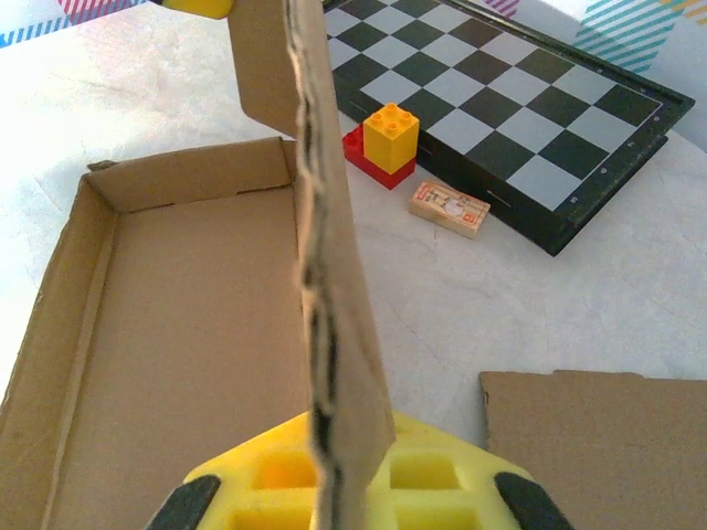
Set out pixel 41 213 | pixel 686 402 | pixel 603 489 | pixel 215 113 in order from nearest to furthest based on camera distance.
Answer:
pixel 603 489
pixel 686 402
pixel 41 213
pixel 215 113

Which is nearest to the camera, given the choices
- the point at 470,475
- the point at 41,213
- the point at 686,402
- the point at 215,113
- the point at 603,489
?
the point at 470,475

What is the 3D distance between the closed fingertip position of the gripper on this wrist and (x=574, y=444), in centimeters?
23.1

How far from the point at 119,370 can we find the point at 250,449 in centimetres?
27.1

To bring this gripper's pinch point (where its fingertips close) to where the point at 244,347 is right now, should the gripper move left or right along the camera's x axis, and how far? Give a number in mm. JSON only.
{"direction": "left", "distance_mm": 74}

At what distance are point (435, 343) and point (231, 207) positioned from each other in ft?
0.669

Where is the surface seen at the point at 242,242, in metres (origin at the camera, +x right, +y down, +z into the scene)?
(-0.086, -0.020, 0.351)

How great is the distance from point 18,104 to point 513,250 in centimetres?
53.9

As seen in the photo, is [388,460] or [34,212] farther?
[34,212]

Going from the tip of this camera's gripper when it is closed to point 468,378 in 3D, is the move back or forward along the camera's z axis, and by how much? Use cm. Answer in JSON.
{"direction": "forward", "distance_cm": 19.7}

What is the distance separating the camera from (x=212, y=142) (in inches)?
16.70

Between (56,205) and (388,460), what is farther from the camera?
(56,205)

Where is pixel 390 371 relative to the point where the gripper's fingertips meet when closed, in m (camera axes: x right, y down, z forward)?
(0.027, 0.036, 0.202)

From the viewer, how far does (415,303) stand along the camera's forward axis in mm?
321

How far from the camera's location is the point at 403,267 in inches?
13.30

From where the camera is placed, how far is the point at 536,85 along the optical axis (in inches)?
14.93

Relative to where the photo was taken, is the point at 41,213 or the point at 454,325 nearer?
the point at 454,325

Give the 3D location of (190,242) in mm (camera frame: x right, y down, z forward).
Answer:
(-129, -20, 354)

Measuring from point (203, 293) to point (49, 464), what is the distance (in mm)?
142

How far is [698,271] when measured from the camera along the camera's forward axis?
32.1 cm

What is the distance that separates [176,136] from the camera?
0.433 meters

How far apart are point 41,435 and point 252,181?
0.231m

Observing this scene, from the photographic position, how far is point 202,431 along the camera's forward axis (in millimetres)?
278

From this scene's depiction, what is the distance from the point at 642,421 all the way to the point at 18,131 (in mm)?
610

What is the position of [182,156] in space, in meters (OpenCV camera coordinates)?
(-0.128, -0.086, 0.335)

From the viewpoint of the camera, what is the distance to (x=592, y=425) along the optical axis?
0.268 m

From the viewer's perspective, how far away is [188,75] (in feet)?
1.590
